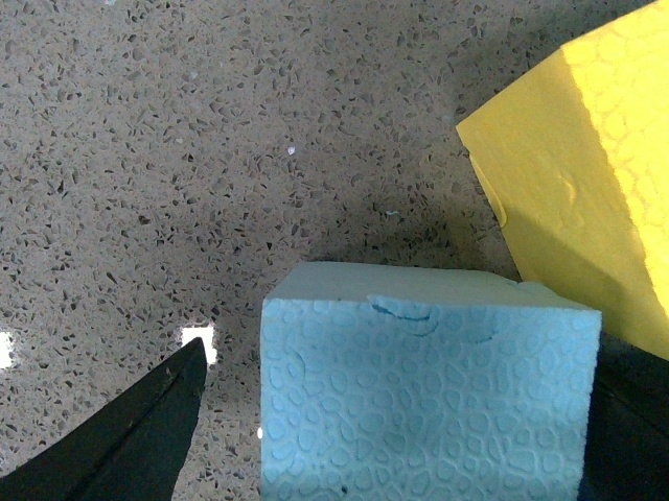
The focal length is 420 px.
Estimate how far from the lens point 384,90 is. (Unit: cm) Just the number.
12.3
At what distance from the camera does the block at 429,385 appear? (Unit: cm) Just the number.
7.2
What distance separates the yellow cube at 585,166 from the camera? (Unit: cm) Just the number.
7.2
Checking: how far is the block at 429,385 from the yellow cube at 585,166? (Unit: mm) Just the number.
47
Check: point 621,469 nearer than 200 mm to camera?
yes
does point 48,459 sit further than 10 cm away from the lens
no
